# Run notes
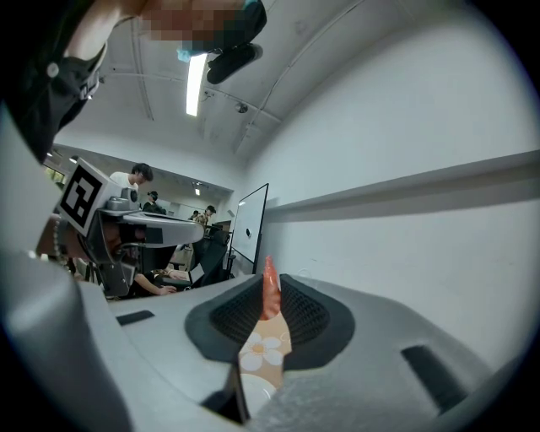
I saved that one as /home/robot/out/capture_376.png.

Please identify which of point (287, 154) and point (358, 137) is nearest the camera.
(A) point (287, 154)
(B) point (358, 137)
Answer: B
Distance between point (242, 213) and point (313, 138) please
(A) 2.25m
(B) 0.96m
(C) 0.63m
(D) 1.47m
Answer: D
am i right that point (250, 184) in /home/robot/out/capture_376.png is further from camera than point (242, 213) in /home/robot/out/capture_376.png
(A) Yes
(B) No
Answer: A
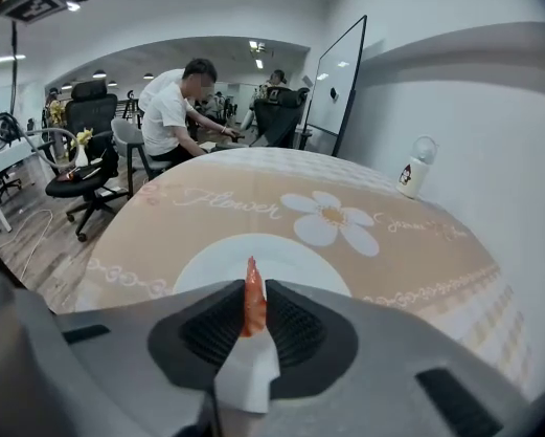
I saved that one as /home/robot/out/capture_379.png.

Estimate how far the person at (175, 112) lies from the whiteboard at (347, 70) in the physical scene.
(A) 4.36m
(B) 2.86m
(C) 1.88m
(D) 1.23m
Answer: D
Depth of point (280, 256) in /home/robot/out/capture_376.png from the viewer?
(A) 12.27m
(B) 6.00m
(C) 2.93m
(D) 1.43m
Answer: D
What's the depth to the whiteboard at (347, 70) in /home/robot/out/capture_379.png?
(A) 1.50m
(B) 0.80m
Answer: B
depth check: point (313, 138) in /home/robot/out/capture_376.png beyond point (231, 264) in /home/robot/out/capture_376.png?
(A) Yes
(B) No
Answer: B
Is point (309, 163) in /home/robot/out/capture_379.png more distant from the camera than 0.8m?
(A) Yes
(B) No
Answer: B
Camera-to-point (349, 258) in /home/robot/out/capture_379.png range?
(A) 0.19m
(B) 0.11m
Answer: A
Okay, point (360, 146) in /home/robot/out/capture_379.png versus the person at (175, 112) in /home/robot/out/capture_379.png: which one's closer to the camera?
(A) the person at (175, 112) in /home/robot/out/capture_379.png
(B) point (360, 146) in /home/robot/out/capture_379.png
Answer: A
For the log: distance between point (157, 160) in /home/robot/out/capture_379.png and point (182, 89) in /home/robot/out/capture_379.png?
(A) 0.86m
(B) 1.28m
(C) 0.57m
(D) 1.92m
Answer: C
